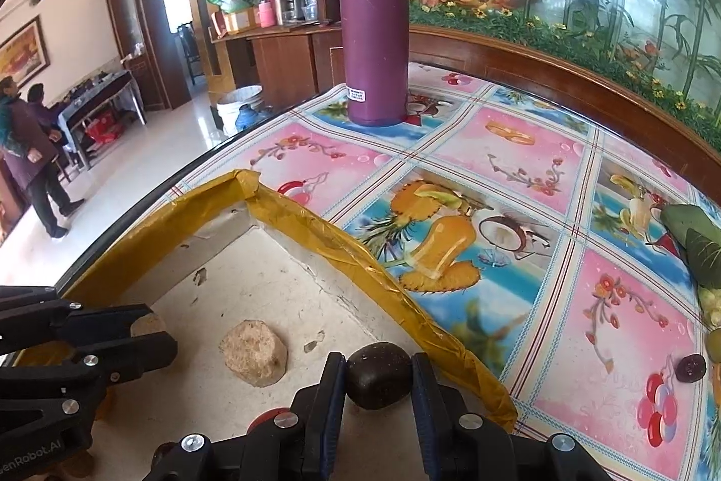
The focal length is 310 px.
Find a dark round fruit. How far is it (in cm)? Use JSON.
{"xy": [379, 374], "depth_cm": 11.0}
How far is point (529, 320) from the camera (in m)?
0.154
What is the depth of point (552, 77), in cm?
71.5
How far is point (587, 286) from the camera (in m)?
0.165
